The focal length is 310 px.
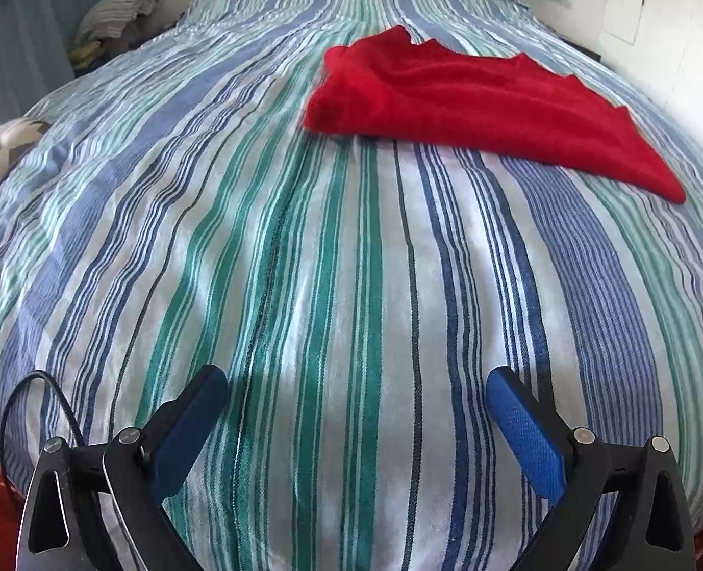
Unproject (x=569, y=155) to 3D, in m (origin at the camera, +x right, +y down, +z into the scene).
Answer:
(0.163, -0.096, 0.179)

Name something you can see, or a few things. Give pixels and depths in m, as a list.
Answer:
- striped bedspread (308, 247): 0.140 m
- red knitted garment (466, 99): 0.200 m

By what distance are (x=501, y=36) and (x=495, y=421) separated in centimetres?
83.2

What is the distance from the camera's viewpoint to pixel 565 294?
12.1cm

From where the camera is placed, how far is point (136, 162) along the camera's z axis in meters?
0.19

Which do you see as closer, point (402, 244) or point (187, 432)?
point (187, 432)

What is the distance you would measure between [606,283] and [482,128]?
0.13m

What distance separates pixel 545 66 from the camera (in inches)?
14.19

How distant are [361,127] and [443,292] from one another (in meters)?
0.12

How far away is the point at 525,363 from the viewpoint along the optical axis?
0.352ft

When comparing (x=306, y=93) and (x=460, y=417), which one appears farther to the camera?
(x=306, y=93)

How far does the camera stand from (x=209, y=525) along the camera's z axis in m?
0.08

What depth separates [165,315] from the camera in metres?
0.12

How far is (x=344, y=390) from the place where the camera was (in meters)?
0.11

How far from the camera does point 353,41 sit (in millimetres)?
386

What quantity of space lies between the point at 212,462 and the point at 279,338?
5.4 centimetres

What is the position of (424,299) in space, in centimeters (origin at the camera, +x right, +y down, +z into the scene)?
(3.0, 0.6, 12.6)

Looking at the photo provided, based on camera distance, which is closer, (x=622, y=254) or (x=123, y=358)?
(x=123, y=358)
